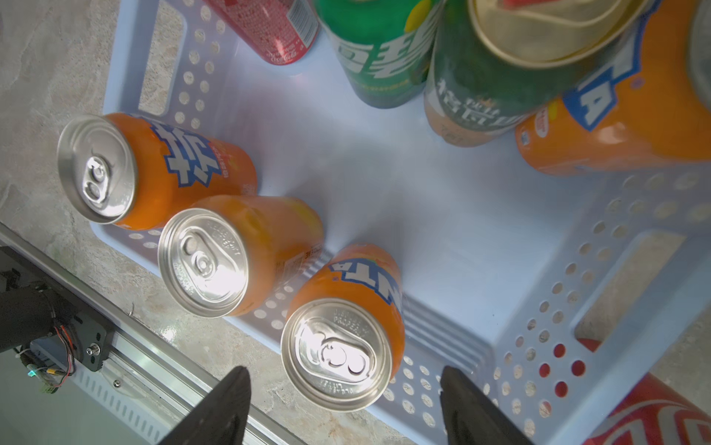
Question: Project the fingertip-to-orange can at [139, 167] vector onto the approach axis: how long is it?
Answer: Still 71 mm.

Question: Project the fingertip-to-red can at [277, 25] vector onto the approach axis: how long is it?
Answer: Still 147 mm.

Question: Project the fingertip-to-bright green can at [381, 33] vector onto the approach axis: how long is it?
Answer: Still 68 mm.

Question: Need to know: does aligning with the red can at [277, 25] require a leftward move of the jaws?
Answer: Yes

Question: how about the red can at [277, 25], up or down from the tool axis in the gripper cam?
Answer: Up.

Question: What's the planar correction from the current tool axis to the bright green can at [381, 33]?
Answer: Move 15 mm to the right and 112 mm up.

Question: up/down in my cam frame to face the orange can at [139, 167]
Answer: The answer is up.

Question: Tell me the sideways offset of the orange can at [139, 167] relative to the end effector.
Answer: It comes to 111 mm to the left.

